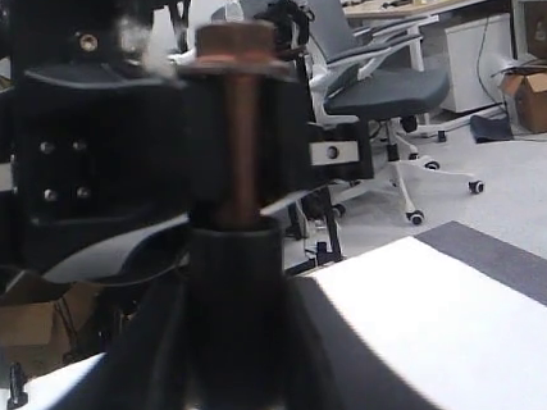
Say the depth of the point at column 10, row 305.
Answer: About 2.07 meters.
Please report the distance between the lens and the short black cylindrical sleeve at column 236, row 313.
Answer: 0.11 meters.
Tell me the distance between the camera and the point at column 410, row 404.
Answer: Around 0.08 meters.
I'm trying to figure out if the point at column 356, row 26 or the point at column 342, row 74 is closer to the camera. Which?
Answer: Looks like the point at column 342, row 74.
